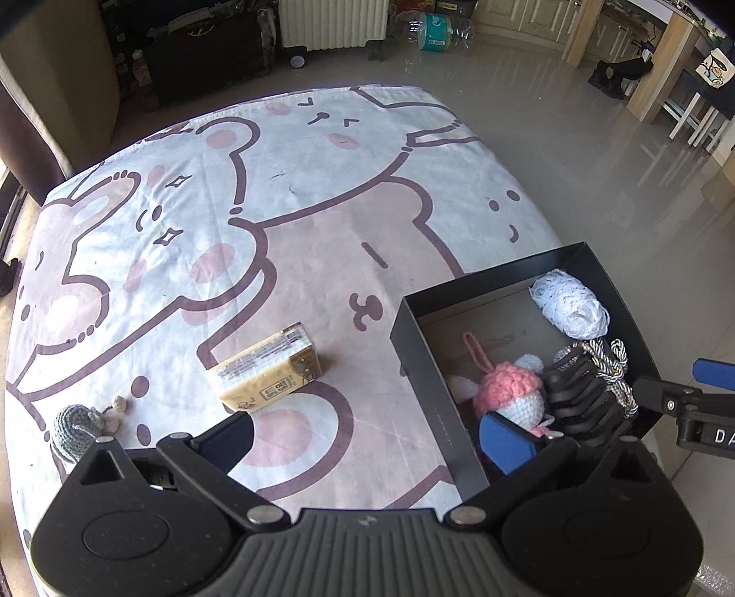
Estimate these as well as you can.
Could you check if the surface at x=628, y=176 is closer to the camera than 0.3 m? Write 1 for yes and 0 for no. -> 0
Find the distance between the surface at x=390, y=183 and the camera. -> Somewhere near 0.366 m.
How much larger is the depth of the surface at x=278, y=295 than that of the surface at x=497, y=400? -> 0.072 m.
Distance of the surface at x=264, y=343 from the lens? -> Around 0.226 m.
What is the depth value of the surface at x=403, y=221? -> Looks like 0.343 m.
